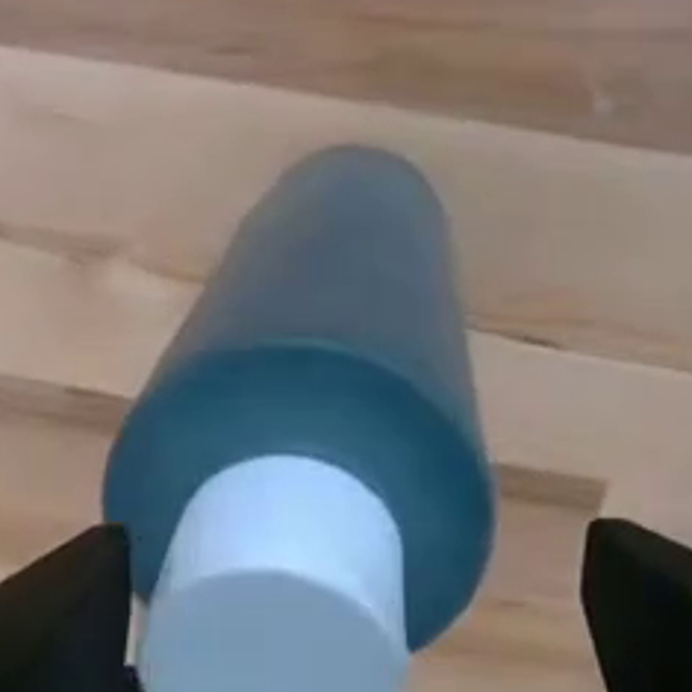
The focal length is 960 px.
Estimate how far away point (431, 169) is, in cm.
23.1
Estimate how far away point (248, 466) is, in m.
0.101
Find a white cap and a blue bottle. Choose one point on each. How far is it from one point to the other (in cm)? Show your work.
White cap: pixel (275, 640), depth ≈ 8.8 cm
Blue bottle: pixel (301, 484), depth ≈ 9.8 cm
Gap across the image ≈ 1.4 cm
Depth gap = 9.8 − 8.8 = 1.0 cm
Straight-line distance = √(gap across the image² + depth gap²) = √(1.4² + 1.0²) = 1.7 cm
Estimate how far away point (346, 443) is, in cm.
10.4
